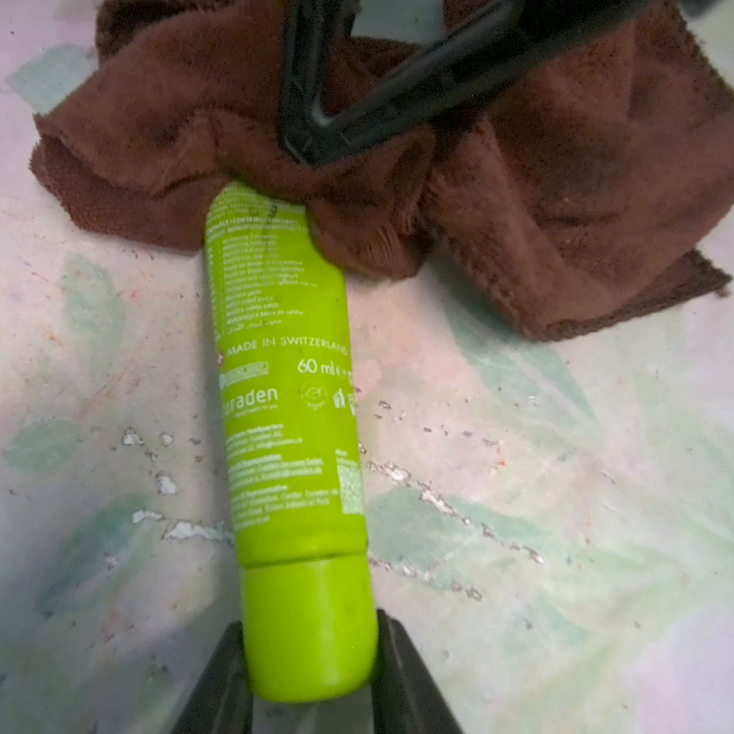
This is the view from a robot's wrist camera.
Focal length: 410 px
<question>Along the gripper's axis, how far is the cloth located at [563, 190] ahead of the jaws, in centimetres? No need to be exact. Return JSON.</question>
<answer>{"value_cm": 7}</answer>
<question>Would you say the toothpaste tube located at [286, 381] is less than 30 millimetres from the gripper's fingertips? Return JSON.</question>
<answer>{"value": false}</answer>
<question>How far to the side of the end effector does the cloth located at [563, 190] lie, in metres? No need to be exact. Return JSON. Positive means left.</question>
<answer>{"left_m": -0.07}</answer>
